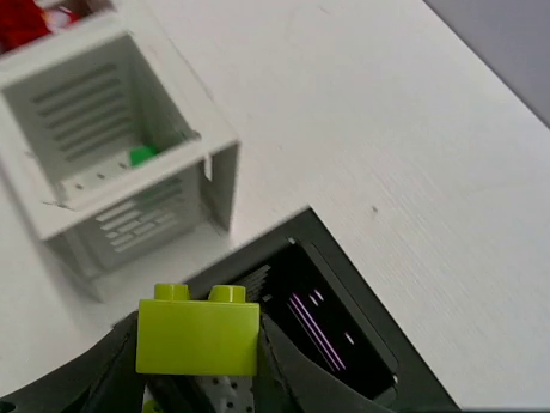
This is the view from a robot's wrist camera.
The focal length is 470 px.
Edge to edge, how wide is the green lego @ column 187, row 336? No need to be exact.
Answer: 2 cm.
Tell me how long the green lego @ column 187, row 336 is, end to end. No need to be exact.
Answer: 3 cm.
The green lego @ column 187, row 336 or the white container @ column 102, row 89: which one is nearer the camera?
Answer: The green lego.
